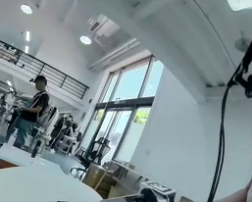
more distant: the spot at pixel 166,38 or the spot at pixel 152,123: the spot at pixel 152,123
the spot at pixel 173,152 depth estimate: 2.89 m
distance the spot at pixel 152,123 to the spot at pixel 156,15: 2.32 m
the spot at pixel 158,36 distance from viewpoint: 2.17 m
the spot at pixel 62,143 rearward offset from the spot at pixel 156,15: 2.89 m
